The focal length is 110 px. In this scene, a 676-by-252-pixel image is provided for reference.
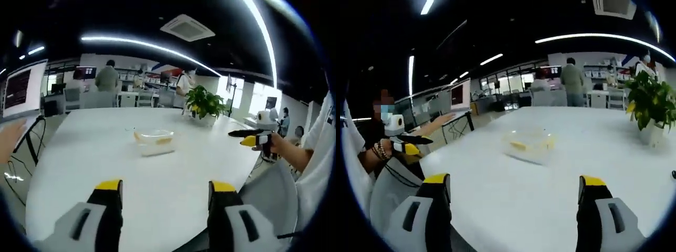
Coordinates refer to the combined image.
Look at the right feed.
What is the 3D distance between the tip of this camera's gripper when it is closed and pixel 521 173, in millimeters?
211

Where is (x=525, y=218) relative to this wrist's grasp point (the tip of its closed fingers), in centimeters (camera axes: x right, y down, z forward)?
(1.8, 13.8, 5.1)

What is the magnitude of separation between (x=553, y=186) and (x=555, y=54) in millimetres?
6096

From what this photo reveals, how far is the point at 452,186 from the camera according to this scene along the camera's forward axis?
0.289 metres

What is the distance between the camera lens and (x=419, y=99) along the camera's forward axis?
4099 millimetres

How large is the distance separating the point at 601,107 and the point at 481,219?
312.7cm

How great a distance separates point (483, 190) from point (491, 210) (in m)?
0.076

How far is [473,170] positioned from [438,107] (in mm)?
6030

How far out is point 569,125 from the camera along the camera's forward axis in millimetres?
589

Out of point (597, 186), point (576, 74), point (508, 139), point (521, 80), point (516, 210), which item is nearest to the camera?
point (597, 186)

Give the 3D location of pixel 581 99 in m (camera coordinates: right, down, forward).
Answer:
(1.567, -0.650, 2.105)

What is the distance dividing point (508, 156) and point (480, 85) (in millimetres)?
6102

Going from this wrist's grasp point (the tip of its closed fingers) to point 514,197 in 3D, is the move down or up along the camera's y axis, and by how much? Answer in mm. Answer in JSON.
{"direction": "down", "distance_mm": 120}

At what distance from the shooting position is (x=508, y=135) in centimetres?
61.5

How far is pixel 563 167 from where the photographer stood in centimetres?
30.3

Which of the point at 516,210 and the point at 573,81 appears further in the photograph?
the point at 573,81

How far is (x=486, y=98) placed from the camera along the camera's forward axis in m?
5.242

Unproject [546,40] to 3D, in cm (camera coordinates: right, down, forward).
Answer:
(125.3, -319.5, 301.2)

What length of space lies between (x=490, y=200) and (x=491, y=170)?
124 mm

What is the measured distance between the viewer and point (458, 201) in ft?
0.763

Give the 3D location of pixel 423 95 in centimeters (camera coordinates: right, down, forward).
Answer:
(-467.2, -169.8, 424.9)

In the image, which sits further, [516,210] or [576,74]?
[576,74]

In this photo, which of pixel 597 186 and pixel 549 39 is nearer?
pixel 597 186

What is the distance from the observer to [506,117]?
3.364 ft

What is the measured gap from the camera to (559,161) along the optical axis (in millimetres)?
333

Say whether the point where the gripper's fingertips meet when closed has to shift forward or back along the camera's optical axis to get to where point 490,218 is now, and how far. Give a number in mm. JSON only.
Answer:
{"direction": "forward", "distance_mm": 57}

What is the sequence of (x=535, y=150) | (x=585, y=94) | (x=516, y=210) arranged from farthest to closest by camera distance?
(x=585, y=94), (x=535, y=150), (x=516, y=210)
